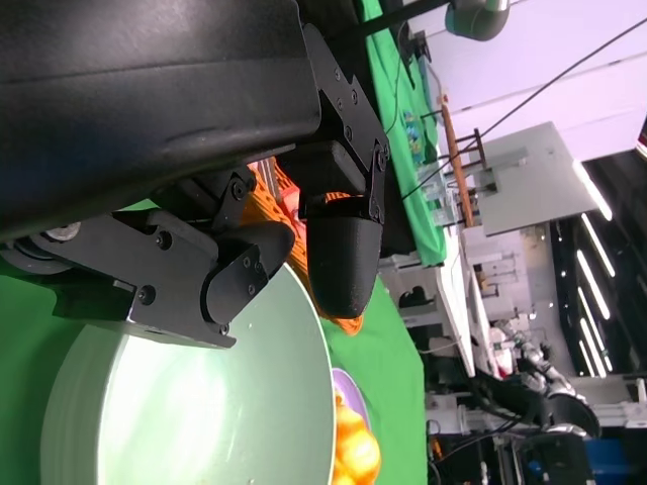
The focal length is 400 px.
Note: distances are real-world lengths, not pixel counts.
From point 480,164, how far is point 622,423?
222.4cm

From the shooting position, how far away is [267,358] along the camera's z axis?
0.30 meters

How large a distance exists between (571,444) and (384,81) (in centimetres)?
337.2

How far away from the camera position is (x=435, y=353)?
205.0 centimetres

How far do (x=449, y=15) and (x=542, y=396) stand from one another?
163.5 centimetres

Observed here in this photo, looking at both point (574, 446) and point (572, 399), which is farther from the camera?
point (574, 446)

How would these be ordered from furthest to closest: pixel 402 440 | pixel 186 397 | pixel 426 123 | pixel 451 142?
pixel 426 123 → pixel 451 142 → pixel 402 440 → pixel 186 397

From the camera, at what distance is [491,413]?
78.70 inches

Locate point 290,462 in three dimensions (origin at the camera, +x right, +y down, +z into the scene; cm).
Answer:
(-2.8, 15.8, 28.4)

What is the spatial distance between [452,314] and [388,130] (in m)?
0.78

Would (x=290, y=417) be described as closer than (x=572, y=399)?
Yes

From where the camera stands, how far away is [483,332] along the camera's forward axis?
2634 mm

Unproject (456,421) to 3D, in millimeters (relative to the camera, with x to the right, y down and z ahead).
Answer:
(848, 1203, 2654)

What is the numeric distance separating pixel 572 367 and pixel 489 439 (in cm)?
207.0

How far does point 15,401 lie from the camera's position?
7.81 inches

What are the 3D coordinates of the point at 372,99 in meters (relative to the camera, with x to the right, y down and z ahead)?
(0.088, -0.297, 0.822)

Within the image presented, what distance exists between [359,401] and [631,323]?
5.14m

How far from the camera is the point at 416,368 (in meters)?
0.90

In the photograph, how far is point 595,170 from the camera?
4.90 metres

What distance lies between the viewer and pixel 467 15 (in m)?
1.26

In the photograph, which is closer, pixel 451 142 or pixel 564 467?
pixel 451 142

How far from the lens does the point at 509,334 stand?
8.781ft

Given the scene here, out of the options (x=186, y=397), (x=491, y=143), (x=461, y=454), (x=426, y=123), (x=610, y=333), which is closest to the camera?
(x=186, y=397)
